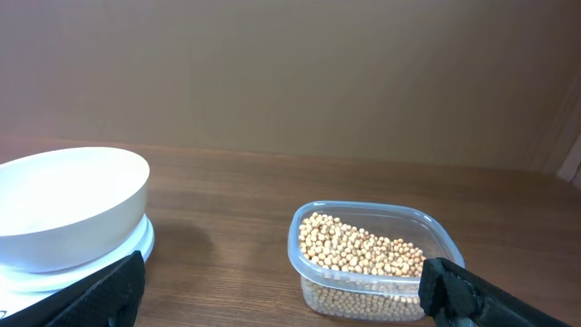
Is the white scale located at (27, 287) positioned to the left or right of the gripper in this frame?
A) right
B) left
B)
Report the white scale's offset above or below the gripper's aim line in the tool frame.
A) 0.137 m down
B) 0.137 m up
A)
left or right of the gripper, the white bowl located at (73, 190)?
A) right
B) left
B)
How far ahead along the tool axis is the white scale from the TCP?
A) 0.420 m
B) 0.117 m
C) 0.797 m
D) 0.221 m
B)
How far does the hand have to reach forward to get level with the white bowl located at (73, 190)?
A) 0.128 m
B) 0.068 m
C) 0.241 m
D) 0.036 m
C)
